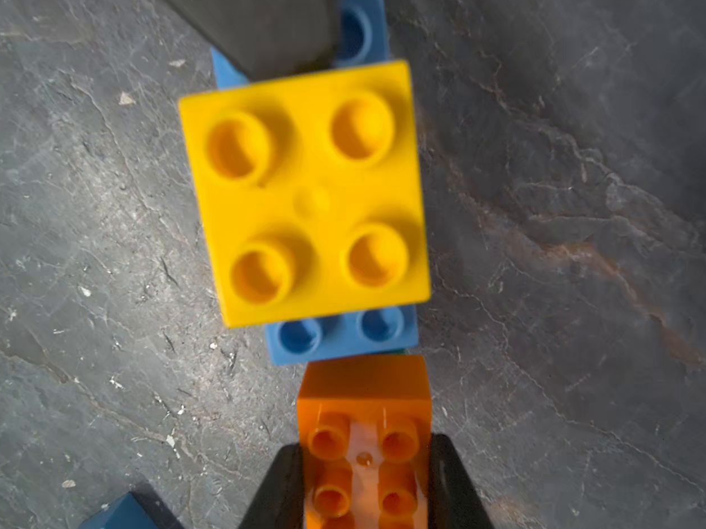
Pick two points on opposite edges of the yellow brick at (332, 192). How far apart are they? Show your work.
True size ≈ 3.1 cm
Edge pixels: (200, 211), (419, 180)
Apparent size = √((419 − 200)² + (211 − 180)²) = 221 px
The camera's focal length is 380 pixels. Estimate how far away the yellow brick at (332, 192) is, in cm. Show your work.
Distance = focal length × true size / apparent size = 380 × 3.1 / 221 = 5.3 cm
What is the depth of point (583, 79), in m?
0.140
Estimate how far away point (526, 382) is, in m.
0.162
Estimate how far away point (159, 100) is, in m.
0.146
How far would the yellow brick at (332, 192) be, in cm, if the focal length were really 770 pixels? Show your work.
Distance = focal length × true size / apparent size = 770 × 3.1 / 221 = 10.8 cm
